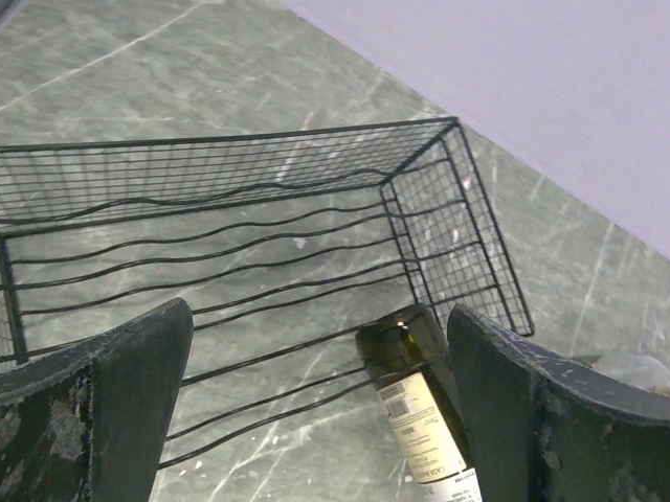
<question>I need to know which of pixel (180, 436) and pixel (511, 354) is farther from the camera.</question>
<answer>pixel (180, 436)</answer>
<question>camera to pixel (401, 259) distance pls
Use cm.</question>
<answer>51.2</answer>
<question>Let me know the depth of pixel (111, 219). Use cm.</question>
<answer>39.5</answer>
<question>Looking at this photo, what's the depth of pixel (386, 476)? Use cm.</question>
<answer>43.5</answer>
<question>From pixel (418, 323), how far is pixel (228, 348)? Use cm.</question>
<answer>17.0</answer>
